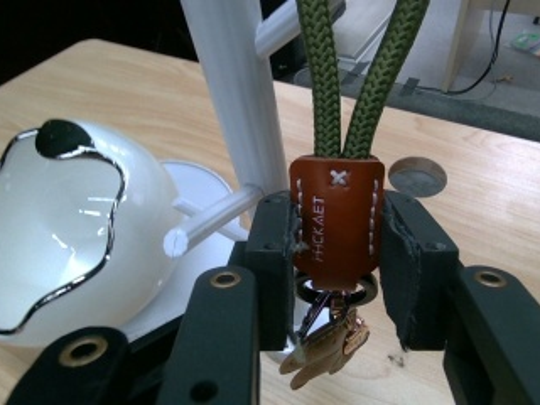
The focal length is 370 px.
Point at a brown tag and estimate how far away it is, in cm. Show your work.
Pixel: (334, 184)
Opposite edges: (337, 159), (337, 289)
Span in the image = 289 − 159 = 130 px
Actual span ≈ 3.1 cm
Distance from the camera = focal length × actual span ÷ span in the image = 370 × 3.1 ÷ 130 = 8.8 cm
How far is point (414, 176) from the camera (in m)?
0.326
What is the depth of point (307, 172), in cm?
8.7
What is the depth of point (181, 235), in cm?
9.0
